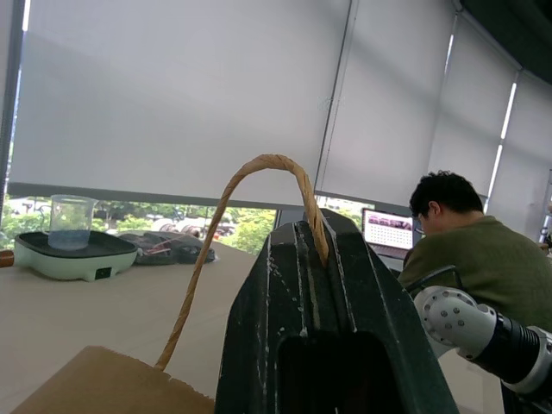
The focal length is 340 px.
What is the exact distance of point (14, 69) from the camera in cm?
70.0

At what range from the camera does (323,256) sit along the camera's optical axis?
0.233 feet

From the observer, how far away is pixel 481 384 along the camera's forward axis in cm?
46.0

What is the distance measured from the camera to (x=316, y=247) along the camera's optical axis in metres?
0.074

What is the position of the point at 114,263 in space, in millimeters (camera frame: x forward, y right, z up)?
(585, -279, -93)

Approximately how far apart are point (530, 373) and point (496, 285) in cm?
66.1

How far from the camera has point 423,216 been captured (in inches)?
43.50

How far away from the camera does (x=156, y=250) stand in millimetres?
681

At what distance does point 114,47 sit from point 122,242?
0.542 meters

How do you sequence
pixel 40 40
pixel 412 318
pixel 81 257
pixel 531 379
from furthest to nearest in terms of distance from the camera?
pixel 40 40, pixel 81 257, pixel 531 379, pixel 412 318

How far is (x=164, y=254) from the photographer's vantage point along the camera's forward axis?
27.34 inches

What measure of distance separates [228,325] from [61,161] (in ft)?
3.002

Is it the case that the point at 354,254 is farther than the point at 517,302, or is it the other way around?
the point at 517,302

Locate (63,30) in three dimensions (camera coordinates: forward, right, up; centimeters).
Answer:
(77.8, -49.1, 41.3)

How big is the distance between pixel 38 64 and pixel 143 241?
1.551ft

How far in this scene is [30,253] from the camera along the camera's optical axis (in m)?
0.529

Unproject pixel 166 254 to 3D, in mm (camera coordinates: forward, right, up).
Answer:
(698, -224, -93)

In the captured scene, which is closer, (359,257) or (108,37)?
(359,257)

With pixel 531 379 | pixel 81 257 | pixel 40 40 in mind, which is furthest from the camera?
pixel 40 40

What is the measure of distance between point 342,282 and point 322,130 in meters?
1.675

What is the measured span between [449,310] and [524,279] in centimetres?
74.8

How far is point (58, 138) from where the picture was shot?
801 mm

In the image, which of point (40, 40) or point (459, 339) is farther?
point (40, 40)
